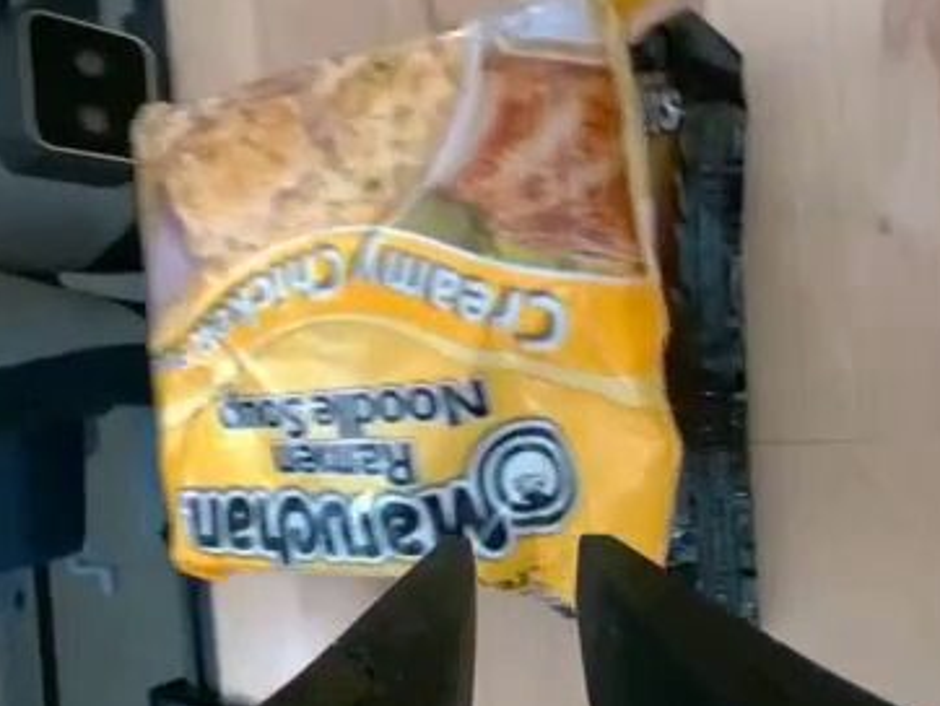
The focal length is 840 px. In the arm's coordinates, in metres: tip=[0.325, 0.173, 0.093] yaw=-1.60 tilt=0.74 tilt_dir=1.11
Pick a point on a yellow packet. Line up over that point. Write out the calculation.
Yellow packet: pixel (411, 315)
Spot straight below the gripper: (735, 498)
Offset right in the picture ~ -0.037 m
Offset up in the picture ~ 0.035 m
Picture right, in the arm's axes = (cos(yaw), sin(yaw)) = (cos(-1.60), sin(-1.60)) = (-0.029, -1.000)
Picture up, in the arm's axes = (-sin(yaw), cos(yaw)) = (1.000, -0.029)
Move = offset right * picture right + offset up * picture up = -0.037 * (-0.029, -1.000) + 0.035 * (1.000, -0.029) = (0.036, 0.036) m
Target = tip + move = (0.325, 0.173) + (0.036, 0.036) = (0.361, 0.209) m
Distance to move = sqrt(0.036**2 + 0.036**2) = 0.051 m
Lined up before moving (within 0.02 m)? 0.051 >= 0.02, so no
